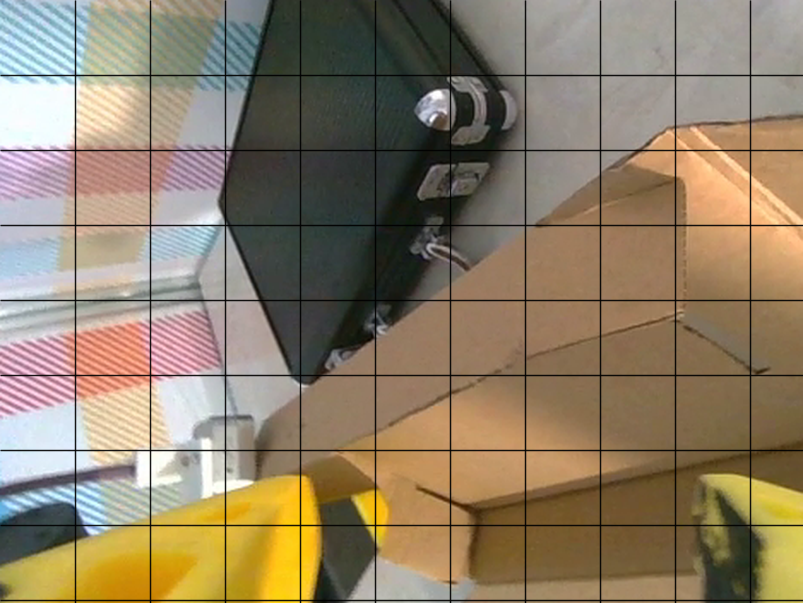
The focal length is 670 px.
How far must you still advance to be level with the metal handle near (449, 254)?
310 mm.

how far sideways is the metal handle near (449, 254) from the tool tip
Left 31 mm.

